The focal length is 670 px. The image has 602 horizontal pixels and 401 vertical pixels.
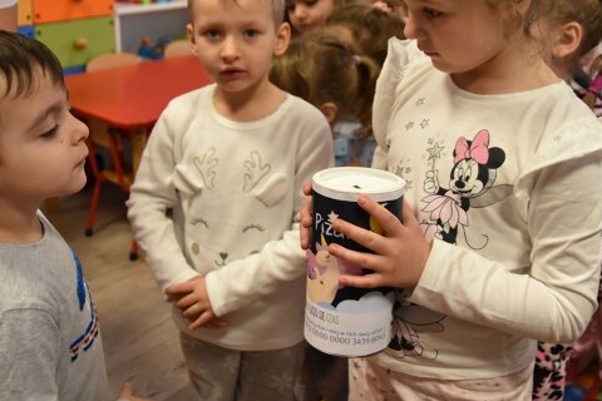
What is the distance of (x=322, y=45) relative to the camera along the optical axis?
1.53 m

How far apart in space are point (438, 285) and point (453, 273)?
25 mm

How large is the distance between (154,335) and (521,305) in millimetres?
1696

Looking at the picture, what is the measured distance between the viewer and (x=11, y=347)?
2.88 ft

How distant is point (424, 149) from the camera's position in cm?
98

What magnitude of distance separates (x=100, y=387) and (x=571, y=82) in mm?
1161

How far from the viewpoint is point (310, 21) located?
203 cm

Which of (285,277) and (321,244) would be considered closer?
(321,244)

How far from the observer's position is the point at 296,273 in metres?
1.25

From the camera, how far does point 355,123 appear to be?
1.61 meters

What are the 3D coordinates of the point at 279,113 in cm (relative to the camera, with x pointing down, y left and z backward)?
(-17, 4, -129)

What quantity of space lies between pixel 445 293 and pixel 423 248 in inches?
2.8

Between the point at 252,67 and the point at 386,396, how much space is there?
64cm

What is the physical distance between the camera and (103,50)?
352 cm

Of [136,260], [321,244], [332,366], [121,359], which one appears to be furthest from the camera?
[136,260]

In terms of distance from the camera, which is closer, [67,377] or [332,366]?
[67,377]

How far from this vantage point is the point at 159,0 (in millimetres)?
3867

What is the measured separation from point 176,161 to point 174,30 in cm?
322

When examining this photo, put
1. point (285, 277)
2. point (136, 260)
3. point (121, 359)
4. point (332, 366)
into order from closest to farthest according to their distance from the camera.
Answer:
point (285, 277), point (332, 366), point (121, 359), point (136, 260)

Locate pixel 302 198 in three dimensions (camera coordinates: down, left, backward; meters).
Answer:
(0.00, 0.00, -1.31)

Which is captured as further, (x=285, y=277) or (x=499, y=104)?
(x=285, y=277)

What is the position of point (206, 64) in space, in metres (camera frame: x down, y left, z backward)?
(-0.26, 0.18, -1.27)

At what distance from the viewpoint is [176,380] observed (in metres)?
2.11
